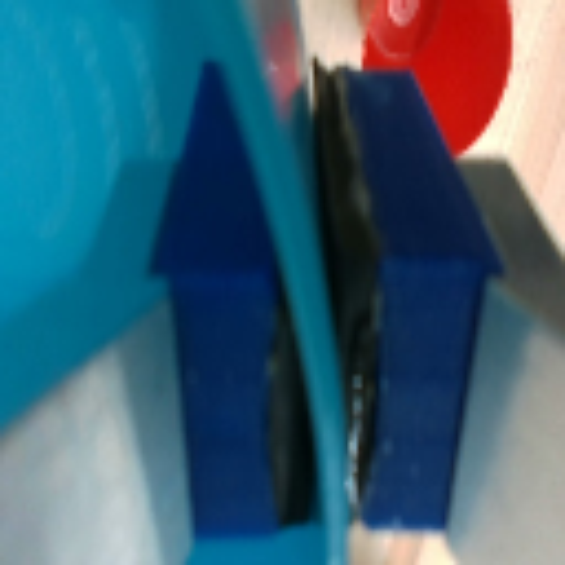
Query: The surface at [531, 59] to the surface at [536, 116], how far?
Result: 2.8 cm
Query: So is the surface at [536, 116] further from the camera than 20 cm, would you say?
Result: yep
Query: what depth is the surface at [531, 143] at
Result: 35.8 cm
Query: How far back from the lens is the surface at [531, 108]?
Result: 34.9 cm
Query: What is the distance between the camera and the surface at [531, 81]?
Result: 34.3 cm
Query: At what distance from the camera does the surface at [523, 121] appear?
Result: 35.2 cm
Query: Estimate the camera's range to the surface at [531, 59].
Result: 33.8 cm
